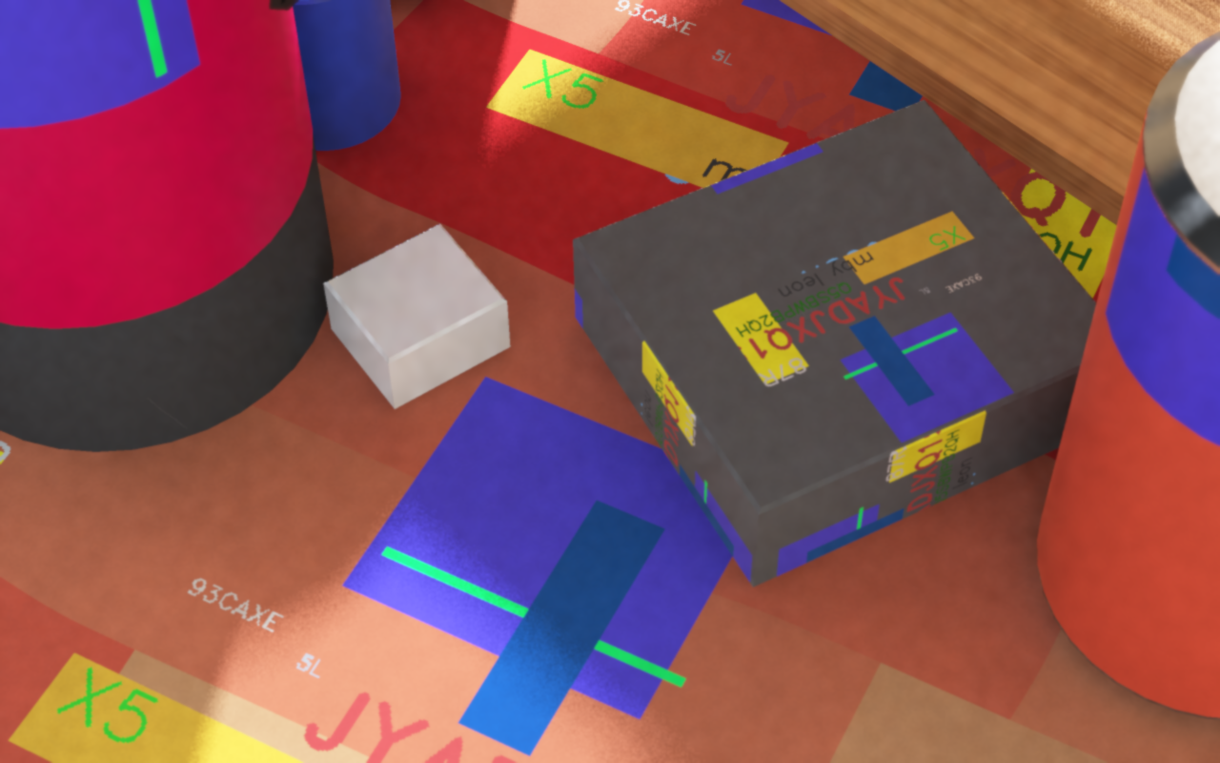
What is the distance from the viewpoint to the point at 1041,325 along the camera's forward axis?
436mm

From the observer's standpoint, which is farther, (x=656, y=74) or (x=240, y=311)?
(x=656, y=74)

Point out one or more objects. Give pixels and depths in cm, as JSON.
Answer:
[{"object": "block", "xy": [417, 315], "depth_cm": 45.2}]

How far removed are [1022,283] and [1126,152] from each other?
0.205 feet

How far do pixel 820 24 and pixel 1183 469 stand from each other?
19.6 centimetres

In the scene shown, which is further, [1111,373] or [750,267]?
[750,267]

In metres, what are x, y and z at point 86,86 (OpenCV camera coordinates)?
(-0.088, -0.049, 0.374)

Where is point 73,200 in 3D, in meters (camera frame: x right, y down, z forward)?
(-0.094, -0.032, 0.394)

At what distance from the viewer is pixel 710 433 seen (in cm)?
42.1

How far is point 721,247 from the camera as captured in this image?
1.473 feet

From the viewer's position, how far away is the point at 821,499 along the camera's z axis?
418 millimetres

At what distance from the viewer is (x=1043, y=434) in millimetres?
442

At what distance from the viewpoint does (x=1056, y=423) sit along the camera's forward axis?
1.449 feet

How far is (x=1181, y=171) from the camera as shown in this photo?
1.090ft

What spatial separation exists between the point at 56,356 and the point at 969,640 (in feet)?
0.597

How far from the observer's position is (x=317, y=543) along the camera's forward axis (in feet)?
1.439

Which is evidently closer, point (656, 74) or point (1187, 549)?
point (1187, 549)

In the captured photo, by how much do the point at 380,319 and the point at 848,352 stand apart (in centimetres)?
9.5
